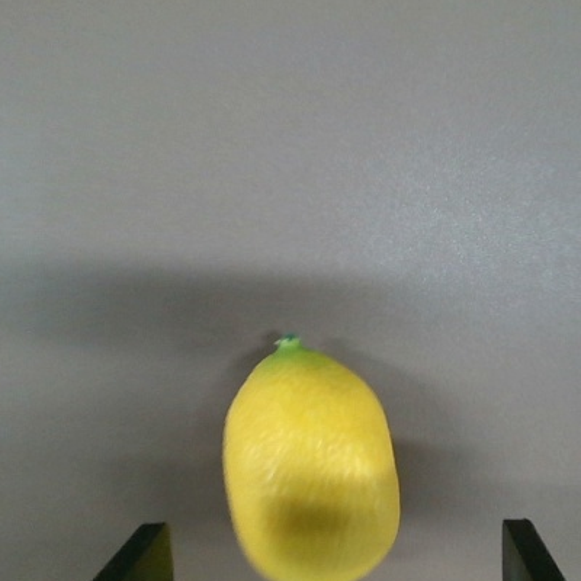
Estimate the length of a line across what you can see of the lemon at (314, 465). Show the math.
True size ≈ 5.8 cm
Edges: (226, 479), (392, 453)
Apparent size = √((392 − 226)² + (479 − 453)²) = 168 px
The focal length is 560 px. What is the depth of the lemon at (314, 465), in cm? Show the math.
Distance = focal length × true size ÷ apparent size = 560 × 5.8 ÷ 168 = 19.3 cm
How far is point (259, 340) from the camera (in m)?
0.227
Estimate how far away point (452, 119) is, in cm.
22.0
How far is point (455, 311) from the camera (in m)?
0.228
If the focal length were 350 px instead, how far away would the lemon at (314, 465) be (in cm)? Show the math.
Distance = focal length × true size ÷ apparent size = 350 × 5.8 ÷ 168 = 12.1 cm
